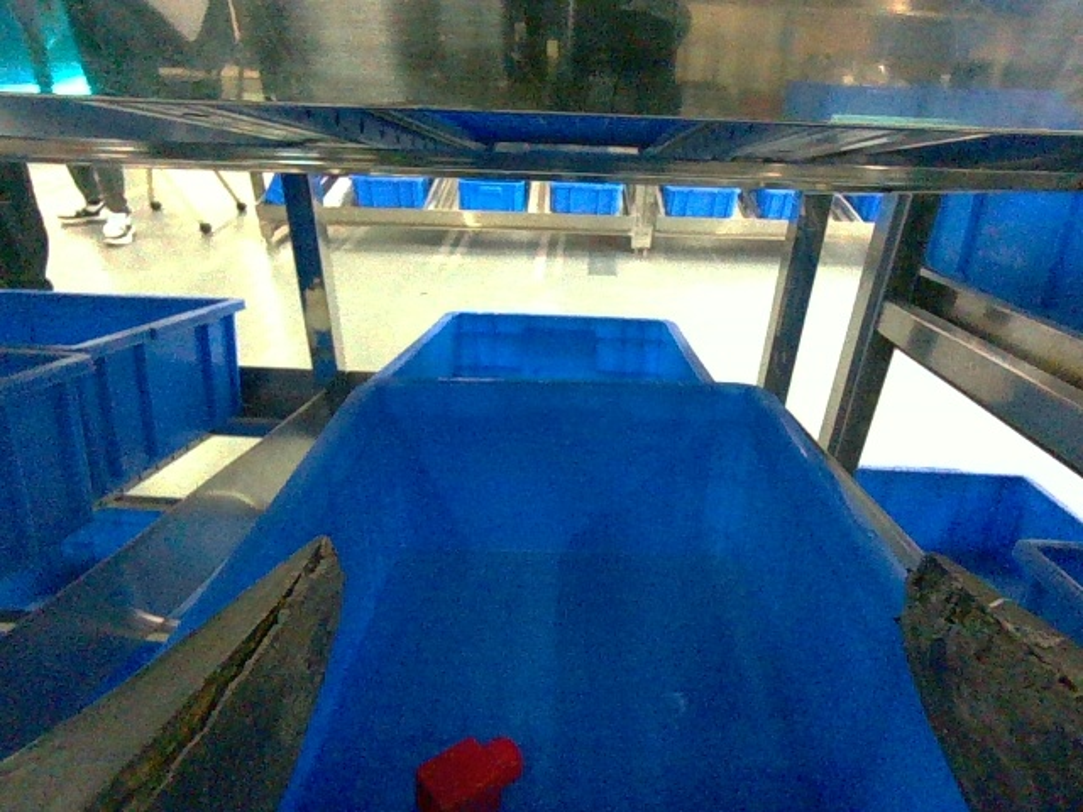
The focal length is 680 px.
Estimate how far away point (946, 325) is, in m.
0.76
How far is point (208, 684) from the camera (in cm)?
7.1
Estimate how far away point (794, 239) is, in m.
0.90
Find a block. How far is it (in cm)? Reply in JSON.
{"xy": [469, 773], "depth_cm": 37.5}
